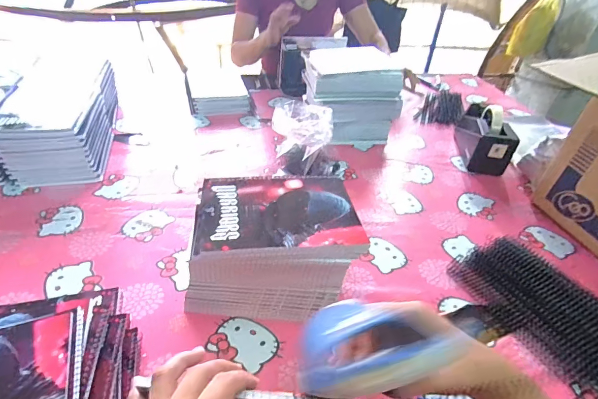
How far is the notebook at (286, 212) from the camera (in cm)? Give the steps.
Opposite edges: (192, 238), (360, 222)
Real size: about 21.9 cm
Size in the image = sqrt((360 - 192)^2 + (238 - 222)^2) = 169 px
Focal length: about 360 px
Depth = focal length * real size / size in the image = 360 * 21.9 / 169 = 46.7 cm
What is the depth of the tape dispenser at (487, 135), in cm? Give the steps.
Opposite edges: (483, 103), (483, 174)
Real size: about 16.9 cm
Size in the image = 174 - 103 = 71 px
Depth = focal length * real size / size in the image = 360 * 16.9 / 71 = 85.7 cm
